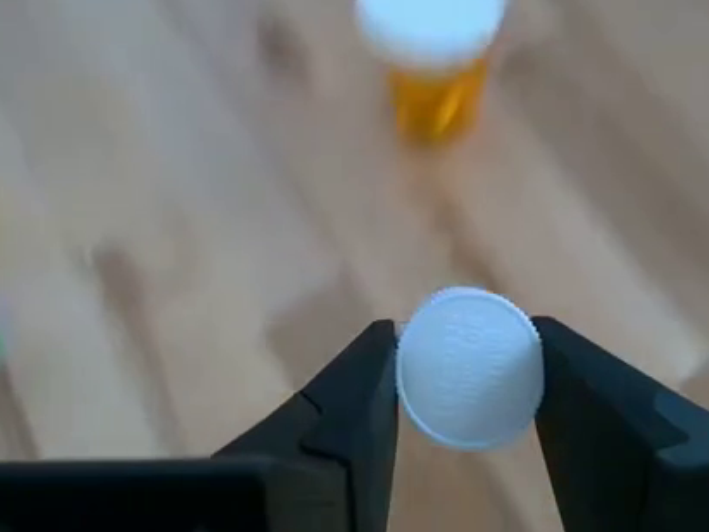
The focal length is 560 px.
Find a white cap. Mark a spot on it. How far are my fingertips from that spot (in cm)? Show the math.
Where the fingertips would meet: pixel (466, 342), depth ≈ 10.9 cm
White cap: pixel (470, 375), depth ≈ 9.3 cm
Ahead = object depth − fingertip depth = 9.3 − 10.9 = -1.6 cm
Right of the fingertips ≈ -0.1 cm
Down from the fingertips ≈ 0.3 cm
Distance = √(ahead² + right² + down²) = √((-1.6)² + (-0.1)² + 0.3²) = 1.6 cm
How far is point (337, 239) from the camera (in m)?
0.218
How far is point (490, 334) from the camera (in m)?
0.095
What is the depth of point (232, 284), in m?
0.215
